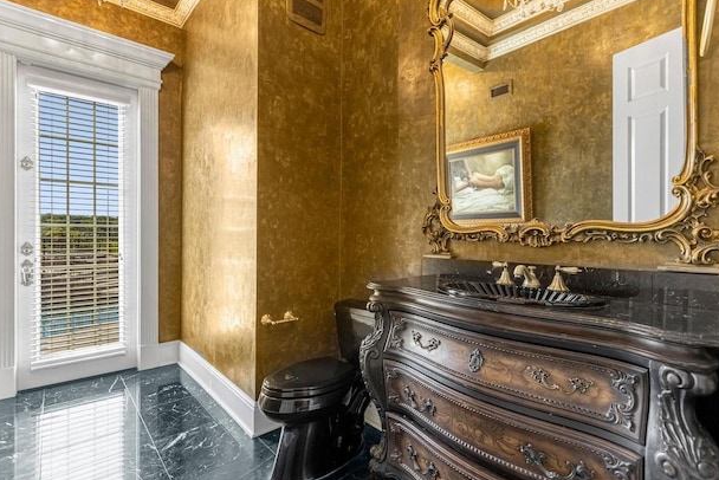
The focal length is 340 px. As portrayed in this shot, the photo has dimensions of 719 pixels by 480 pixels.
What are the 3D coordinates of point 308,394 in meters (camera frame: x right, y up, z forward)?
(-0.25, -0.75, 1.65)

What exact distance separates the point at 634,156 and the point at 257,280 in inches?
74.6

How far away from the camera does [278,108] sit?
212cm

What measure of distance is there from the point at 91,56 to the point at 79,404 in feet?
8.89

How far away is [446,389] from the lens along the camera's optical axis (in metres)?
1.20

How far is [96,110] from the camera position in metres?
2.96

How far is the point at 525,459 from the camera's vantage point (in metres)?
1.00

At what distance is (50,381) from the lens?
108 inches

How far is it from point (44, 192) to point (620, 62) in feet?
12.4

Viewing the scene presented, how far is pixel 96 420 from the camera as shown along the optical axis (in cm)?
224

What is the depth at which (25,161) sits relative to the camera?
2644 millimetres

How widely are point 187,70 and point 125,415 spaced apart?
2.90 m

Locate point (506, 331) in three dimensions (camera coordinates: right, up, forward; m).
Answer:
(0.46, -0.29, 1.05)

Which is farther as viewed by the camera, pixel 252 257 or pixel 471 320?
pixel 252 257

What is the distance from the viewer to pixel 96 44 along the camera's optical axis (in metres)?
2.81

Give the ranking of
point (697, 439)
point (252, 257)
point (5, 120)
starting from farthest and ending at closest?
point (5, 120)
point (252, 257)
point (697, 439)

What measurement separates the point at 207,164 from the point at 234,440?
2.00 metres

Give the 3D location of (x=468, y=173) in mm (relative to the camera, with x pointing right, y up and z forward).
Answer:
(559, 341, 1729)

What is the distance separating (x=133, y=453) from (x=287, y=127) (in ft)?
6.88

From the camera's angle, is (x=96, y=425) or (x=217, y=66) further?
(x=217, y=66)

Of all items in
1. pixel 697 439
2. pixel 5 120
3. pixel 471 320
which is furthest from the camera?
pixel 5 120

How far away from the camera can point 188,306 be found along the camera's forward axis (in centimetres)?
310
